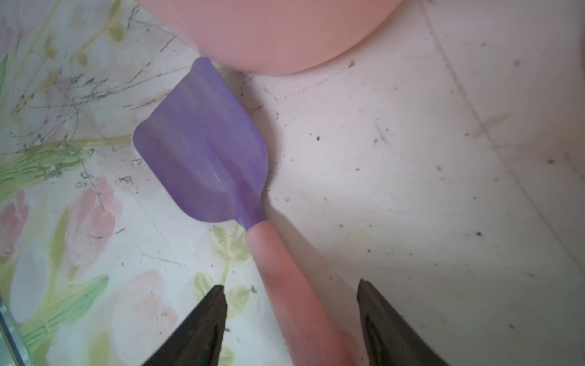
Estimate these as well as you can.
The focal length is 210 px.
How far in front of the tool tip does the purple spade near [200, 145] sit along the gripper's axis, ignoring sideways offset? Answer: 6.4 centimetres
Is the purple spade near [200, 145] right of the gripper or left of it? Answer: left
